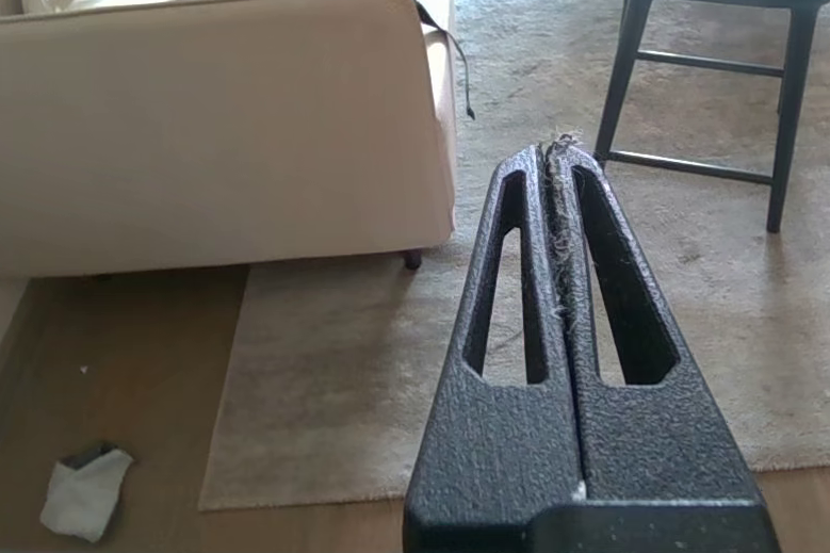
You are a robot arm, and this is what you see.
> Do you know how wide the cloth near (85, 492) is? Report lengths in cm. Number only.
11.3
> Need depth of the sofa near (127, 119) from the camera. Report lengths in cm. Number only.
97.4
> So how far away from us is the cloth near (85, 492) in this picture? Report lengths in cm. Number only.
109.5
